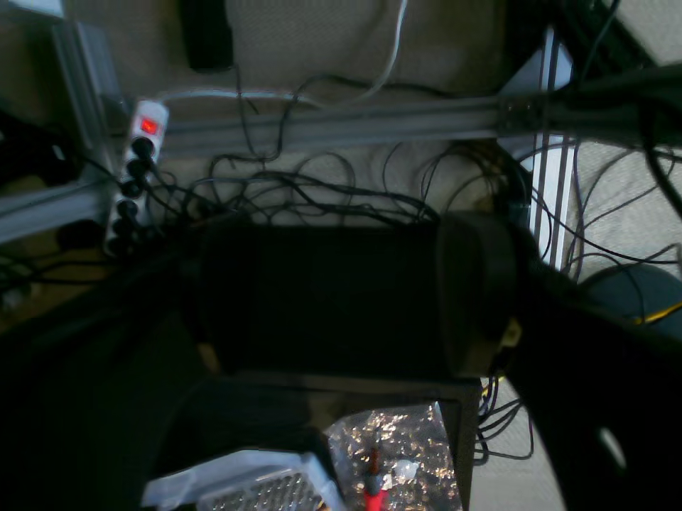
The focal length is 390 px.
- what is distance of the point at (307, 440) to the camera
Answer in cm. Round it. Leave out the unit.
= 33
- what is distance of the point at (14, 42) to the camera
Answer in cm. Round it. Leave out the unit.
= 77
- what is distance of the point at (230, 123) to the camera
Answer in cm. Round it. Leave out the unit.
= 70
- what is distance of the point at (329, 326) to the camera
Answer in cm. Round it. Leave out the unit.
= 37
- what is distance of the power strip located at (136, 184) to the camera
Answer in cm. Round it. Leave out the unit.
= 70
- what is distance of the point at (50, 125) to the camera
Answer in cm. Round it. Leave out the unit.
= 80
